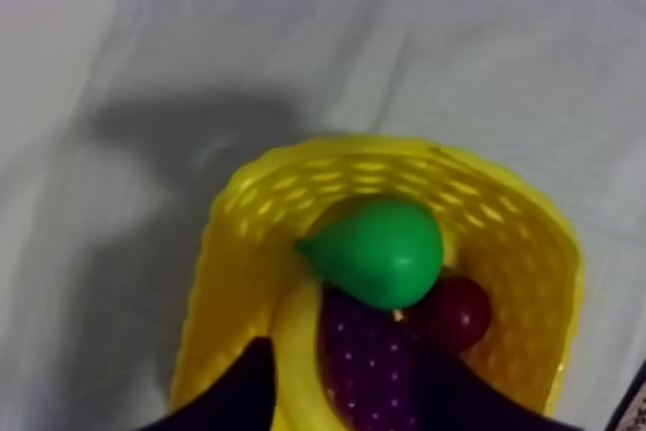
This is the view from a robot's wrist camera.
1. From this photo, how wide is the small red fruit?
Something like 47 mm.
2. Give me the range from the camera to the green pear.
It's roughly 263 mm from the lens.
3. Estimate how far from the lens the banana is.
Depth: 286 mm.
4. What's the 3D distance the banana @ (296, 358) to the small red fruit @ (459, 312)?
110 mm
